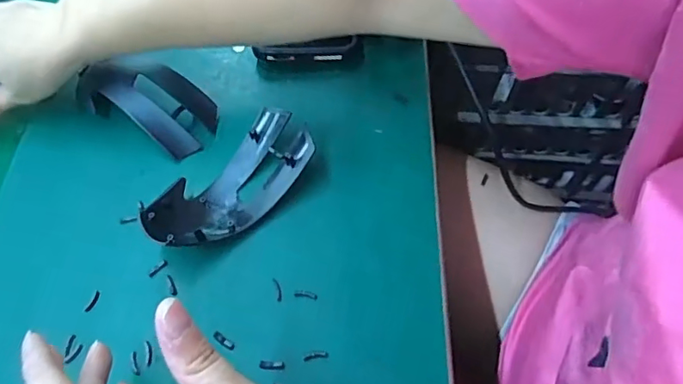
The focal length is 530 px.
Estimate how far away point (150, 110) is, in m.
0.373
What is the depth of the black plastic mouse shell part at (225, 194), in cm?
33.9
